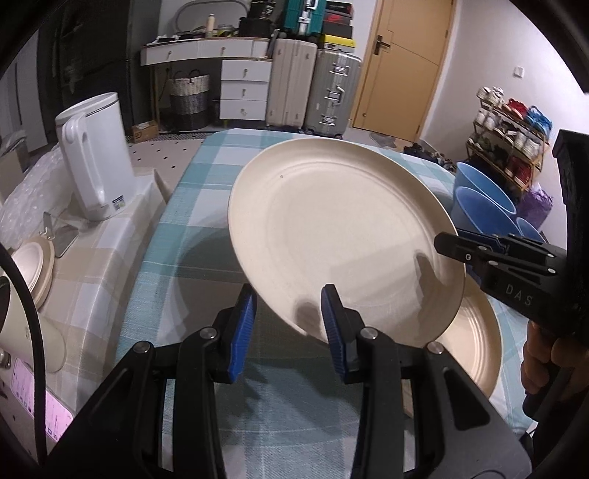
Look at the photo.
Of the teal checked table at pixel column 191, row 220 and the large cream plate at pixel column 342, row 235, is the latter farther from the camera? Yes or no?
no
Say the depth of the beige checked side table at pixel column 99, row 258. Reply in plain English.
The camera's distance to the beige checked side table at pixel column 99, row 258 comes out to 318 mm.
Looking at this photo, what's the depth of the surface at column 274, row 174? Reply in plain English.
The distance from the camera to the surface at column 274, row 174 is 195 mm.
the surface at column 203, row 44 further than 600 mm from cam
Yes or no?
yes
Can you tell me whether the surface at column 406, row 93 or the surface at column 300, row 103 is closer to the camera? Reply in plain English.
In the comparison between the surface at column 406, row 93 and the surface at column 300, row 103, the closer to the camera is the surface at column 300, row 103.
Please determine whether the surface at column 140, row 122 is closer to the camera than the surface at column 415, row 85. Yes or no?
yes
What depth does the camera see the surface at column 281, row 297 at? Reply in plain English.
The picture puts the surface at column 281, row 297 at a depth of 135 mm.
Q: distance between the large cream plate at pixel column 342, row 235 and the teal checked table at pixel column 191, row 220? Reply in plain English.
The distance of the large cream plate at pixel column 342, row 235 from the teal checked table at pixel column 191, row 220 is about 215 mm.
